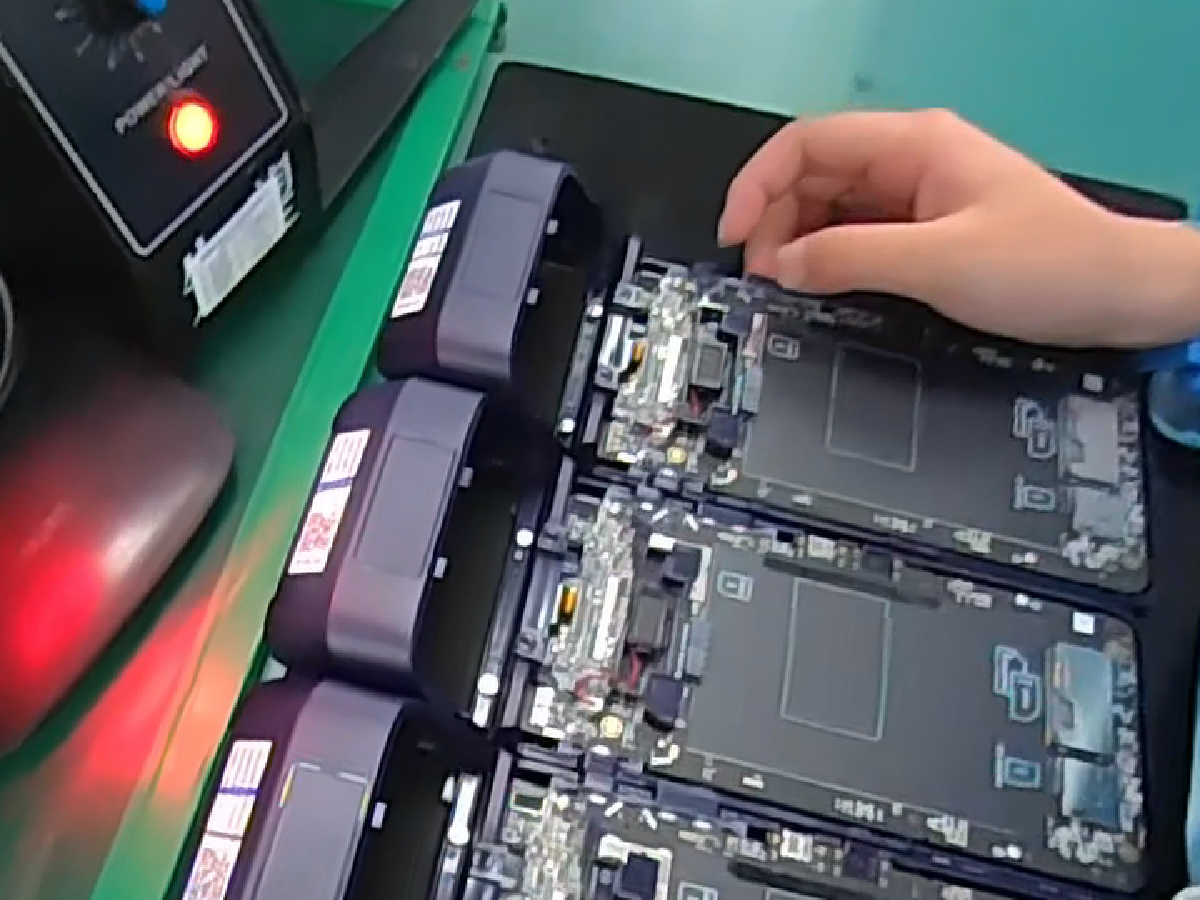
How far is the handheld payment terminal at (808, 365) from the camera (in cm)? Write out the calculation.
Edges: (406, 257), (1146, 512)
Real size ≈ 23.1 cm
Apparent size = √((1146 − 406)² + (512 − 257)²) = 783 px
Focal length ≈ 1110 px
Depth = focal length × real size ÷ apparent size = 1110 × 23.1 ÷ 783 = 32.7 cm
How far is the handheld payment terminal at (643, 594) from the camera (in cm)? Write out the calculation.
Edges: (307, 506), (1137, 769)
Real size ≈ 21.7 cm
Apparent size = √((1137 − 307)² + (769 − 506)²) = 871 px
Depth = focal length × real size ÷ apparent size = 1110 × 21.7 ÷ 871 = 27.7 cm
